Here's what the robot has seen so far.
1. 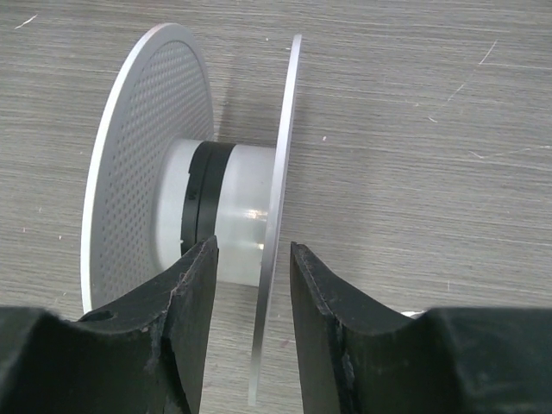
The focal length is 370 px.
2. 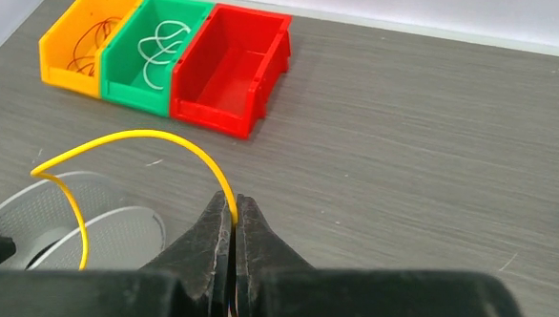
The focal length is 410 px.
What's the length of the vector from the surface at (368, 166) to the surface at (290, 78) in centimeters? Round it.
18 centimetres
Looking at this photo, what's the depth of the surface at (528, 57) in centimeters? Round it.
60 centimetres
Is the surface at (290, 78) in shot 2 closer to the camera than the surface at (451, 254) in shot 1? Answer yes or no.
no
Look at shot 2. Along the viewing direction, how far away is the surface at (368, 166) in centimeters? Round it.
53 centimetres
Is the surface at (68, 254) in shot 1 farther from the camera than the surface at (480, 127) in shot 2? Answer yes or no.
no
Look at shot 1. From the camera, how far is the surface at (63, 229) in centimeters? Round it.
32 centimetres
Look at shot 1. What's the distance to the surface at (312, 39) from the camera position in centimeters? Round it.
34 centimetres
